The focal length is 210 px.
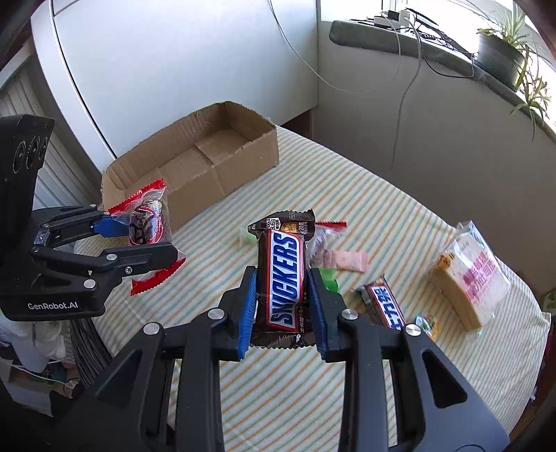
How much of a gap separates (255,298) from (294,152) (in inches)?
10.75

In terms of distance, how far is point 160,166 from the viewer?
1.118 ft

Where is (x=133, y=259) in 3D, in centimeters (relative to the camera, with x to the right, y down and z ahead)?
(-9.0, 2.4, 10.8)

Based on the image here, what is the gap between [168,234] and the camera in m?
0.149

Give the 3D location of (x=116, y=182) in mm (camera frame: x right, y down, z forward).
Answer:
(-287, -66, 292)

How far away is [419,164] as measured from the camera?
505mm

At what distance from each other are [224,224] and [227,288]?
8.4cm

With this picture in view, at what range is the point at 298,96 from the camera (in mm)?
585

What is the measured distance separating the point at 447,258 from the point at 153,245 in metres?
0.263

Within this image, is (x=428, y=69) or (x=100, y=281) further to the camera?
(x=428, y=69)

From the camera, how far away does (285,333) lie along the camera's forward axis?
0.097 metres

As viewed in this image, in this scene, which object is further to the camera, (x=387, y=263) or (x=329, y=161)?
(x=329, y=161)

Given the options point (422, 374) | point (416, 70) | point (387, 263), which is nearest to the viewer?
point (422, 374)

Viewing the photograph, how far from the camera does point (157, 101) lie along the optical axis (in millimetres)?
309

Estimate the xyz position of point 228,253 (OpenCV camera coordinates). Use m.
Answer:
(-0.060, 0.038, 0.240)

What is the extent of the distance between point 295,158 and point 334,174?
0.220ft

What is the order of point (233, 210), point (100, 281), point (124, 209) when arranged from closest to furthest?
point (100, 281), point (124, 209), point (233, 210)

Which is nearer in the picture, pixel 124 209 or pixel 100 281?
pixel 100 281

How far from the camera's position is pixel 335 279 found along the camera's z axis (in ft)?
0.696

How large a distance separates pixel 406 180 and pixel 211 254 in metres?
0.599

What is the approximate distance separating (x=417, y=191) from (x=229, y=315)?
670 mm

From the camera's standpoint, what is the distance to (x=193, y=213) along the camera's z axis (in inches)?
10.41

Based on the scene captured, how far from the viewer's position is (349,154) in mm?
703
